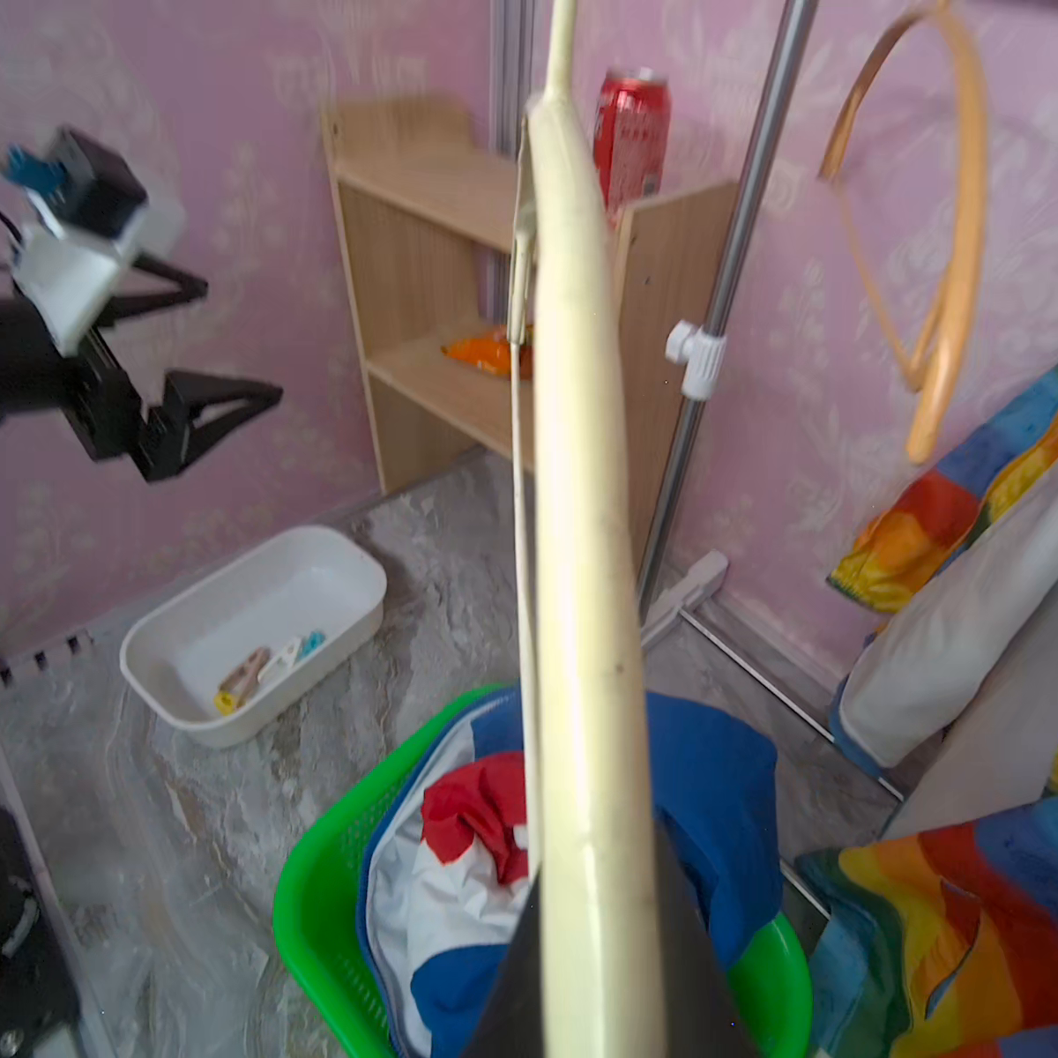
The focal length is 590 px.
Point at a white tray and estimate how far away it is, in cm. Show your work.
Location: (308, 582)
Edges: (214, 573), (307, 691)
Span in pixels = sqrt((307 - 214)**2 + (691 - 573)**2) = 150 px
Physical span ~ 17.4 cm
Distance = focal length * physical span / span in pixels = 590 * 17.4 / 150 = 68.4 cm
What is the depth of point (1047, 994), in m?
0.36
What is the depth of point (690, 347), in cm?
48.9
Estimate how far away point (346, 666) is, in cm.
68.8
